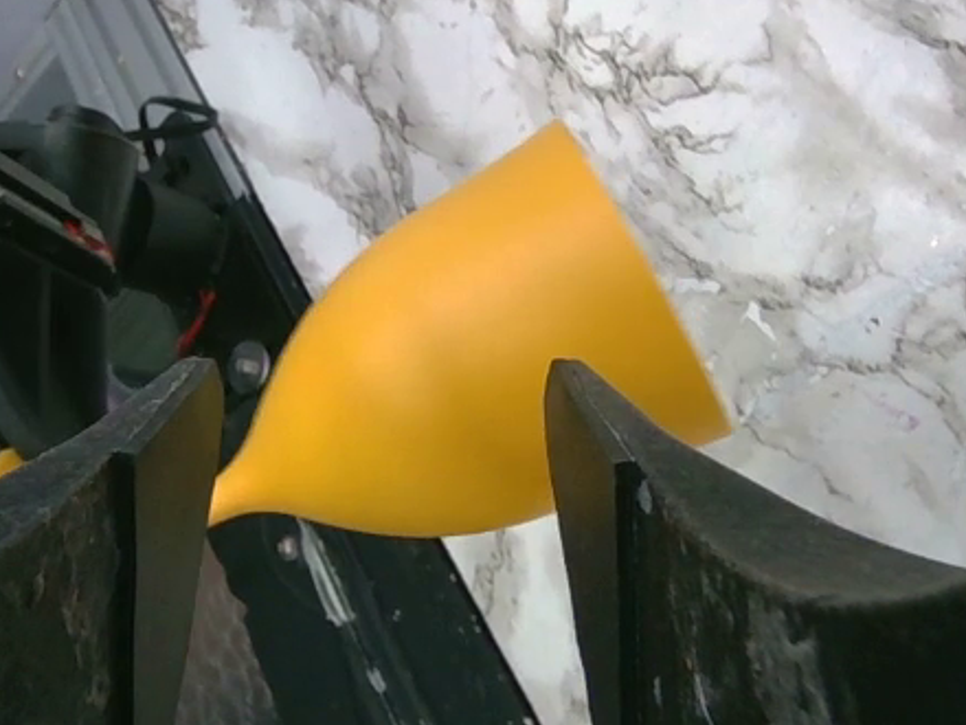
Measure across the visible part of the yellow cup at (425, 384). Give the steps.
Physical size ≈ 6.8 cm
Endpoints: (360, 258), (498, 525)
Apparent size = √((498 − 360)² + (525 − 258)²) = 301 px
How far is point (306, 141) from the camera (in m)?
0.55
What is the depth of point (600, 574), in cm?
10.2
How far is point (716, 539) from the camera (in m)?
0.08
